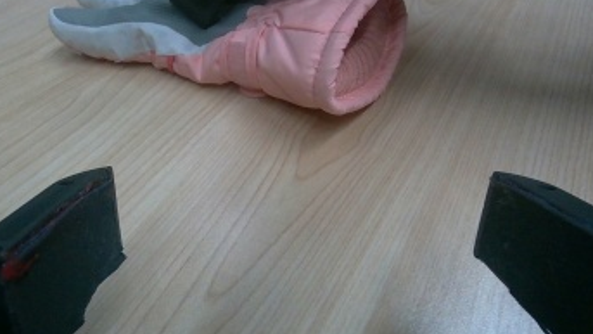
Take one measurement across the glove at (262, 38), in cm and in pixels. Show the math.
Physical span ≈ 18.5 cm
Edge pixels: (59, 38), (403, 38)
Span in pixels = 403 − 59 = 344 px
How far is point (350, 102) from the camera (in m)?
0.16
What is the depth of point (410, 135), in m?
0.17
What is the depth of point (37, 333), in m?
0.06
